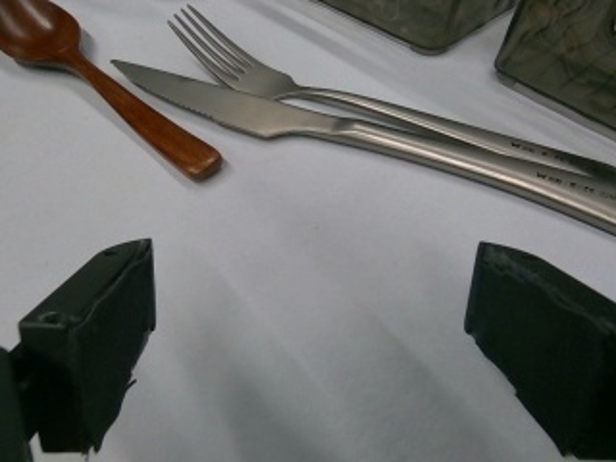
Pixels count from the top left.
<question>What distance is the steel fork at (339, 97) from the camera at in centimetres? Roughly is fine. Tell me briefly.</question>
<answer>About 18 centimetres from the camera.</answer>
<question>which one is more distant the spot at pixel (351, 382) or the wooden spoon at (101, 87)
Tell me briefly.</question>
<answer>I'd go with the wooden spoon at (101, 87).</answer>
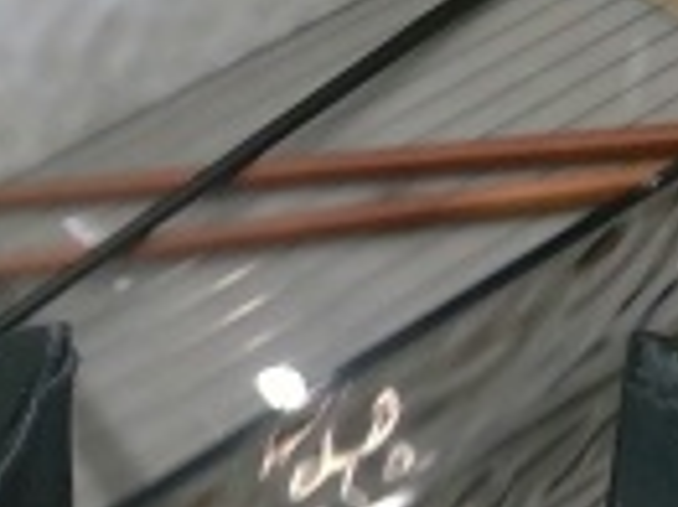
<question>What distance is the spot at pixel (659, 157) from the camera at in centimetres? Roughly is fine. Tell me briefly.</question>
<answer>About 30 centimetres from the camera.</answer>
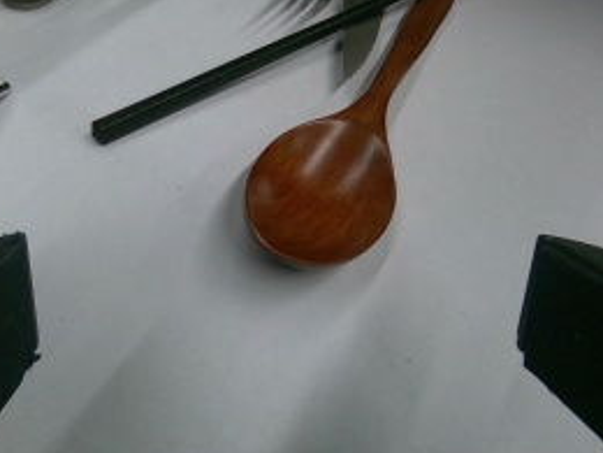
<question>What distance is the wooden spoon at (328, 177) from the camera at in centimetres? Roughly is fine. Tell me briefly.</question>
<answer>About 15 centimetres from the camera.</answer>
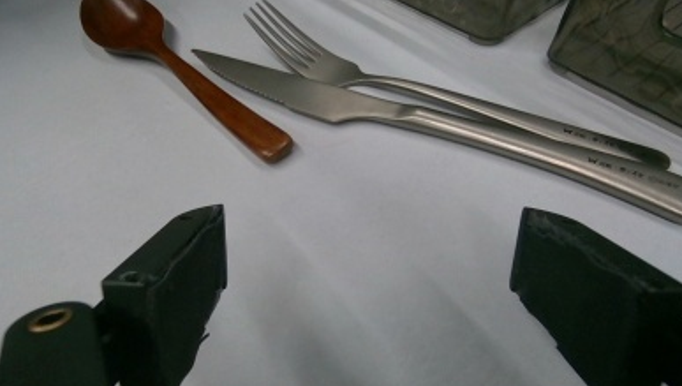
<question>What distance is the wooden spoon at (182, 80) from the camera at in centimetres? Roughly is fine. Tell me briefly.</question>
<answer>About 19 centimetres from the camera.</answer>
